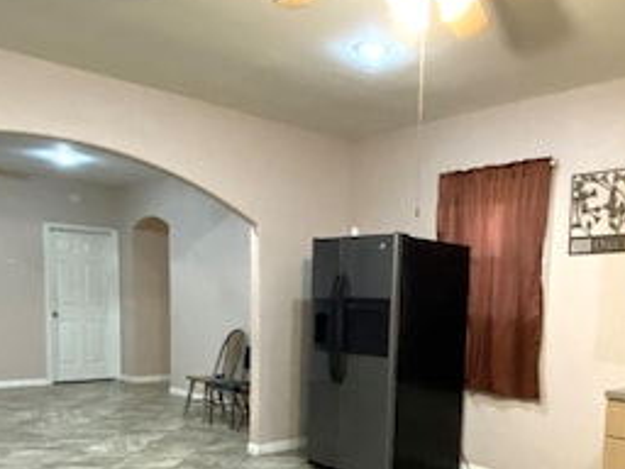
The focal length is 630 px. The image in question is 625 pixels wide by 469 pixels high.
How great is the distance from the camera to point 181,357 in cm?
858

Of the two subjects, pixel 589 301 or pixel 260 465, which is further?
pixel 260 465

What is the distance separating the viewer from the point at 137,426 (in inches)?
253

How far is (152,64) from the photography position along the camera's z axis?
443 cm

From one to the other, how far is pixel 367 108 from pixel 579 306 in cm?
216

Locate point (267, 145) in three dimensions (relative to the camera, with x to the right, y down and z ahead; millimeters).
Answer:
(-307, -648, 5501)

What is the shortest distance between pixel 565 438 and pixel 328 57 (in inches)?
112

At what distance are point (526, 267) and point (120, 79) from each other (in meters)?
2.98

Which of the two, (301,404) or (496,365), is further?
(301,404)

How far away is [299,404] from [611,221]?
9.96 ft

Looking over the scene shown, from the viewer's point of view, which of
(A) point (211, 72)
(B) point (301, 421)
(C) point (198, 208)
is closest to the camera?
(A) point (211, 72)

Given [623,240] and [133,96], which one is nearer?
[623,240]

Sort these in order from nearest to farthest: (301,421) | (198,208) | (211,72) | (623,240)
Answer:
(623,240)
(211,72)
(301,421)
(198,208)

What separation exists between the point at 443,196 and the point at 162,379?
20.5 feet

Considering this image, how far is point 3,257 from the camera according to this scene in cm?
905

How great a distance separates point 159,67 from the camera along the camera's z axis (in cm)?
447

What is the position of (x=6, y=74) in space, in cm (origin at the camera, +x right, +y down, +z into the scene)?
(-175, -86, 441)

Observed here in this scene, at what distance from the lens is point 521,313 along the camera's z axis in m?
4.24

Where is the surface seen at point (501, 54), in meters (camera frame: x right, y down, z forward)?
(1.09, -0.97, 3.72)

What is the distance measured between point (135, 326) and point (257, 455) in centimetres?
506

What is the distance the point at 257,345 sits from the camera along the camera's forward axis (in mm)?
5330

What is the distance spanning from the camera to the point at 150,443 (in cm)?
567

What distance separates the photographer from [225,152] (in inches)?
207
